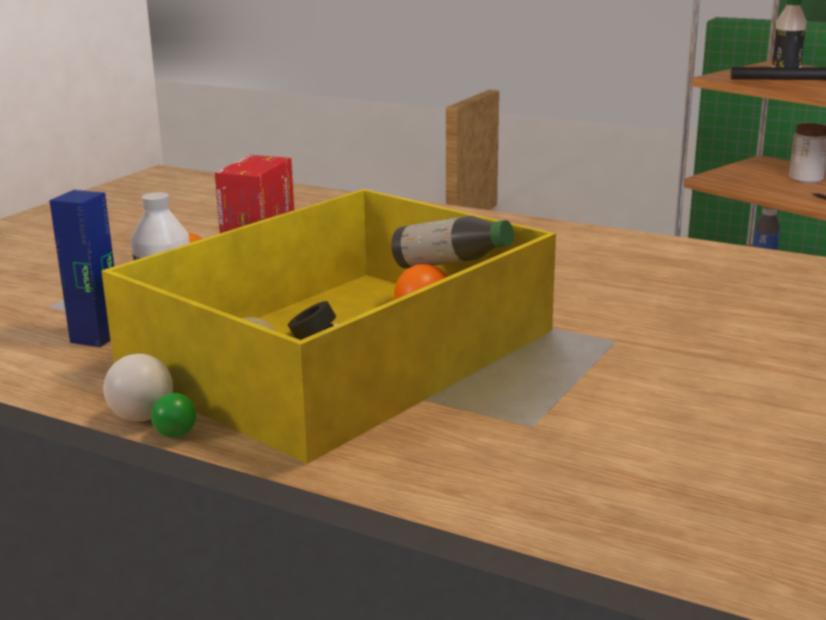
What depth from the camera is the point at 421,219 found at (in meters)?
1.343

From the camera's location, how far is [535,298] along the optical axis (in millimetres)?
1220

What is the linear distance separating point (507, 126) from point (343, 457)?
4809 mm

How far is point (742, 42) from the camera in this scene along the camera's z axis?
2.799 m

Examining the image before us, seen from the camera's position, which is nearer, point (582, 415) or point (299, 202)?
point (582, 415)

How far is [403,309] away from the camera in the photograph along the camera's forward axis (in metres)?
1.041

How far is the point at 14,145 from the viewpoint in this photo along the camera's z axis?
5.610 ft

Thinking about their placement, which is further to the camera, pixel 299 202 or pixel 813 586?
pixel 299 202

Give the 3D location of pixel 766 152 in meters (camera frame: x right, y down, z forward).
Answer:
(0.942, -0.419, 2.865)

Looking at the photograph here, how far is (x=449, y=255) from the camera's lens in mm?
1241

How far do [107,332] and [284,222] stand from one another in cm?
24.4

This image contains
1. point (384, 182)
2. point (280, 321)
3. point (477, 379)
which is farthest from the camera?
point (384, 182)

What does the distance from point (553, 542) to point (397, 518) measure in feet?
1.261

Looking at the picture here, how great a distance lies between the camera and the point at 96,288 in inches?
47.87

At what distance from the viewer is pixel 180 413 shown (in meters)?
1.015

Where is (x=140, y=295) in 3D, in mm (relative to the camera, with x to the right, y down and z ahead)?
(-276, -14, 1089)

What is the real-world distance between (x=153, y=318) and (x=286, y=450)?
20.6 centimetres
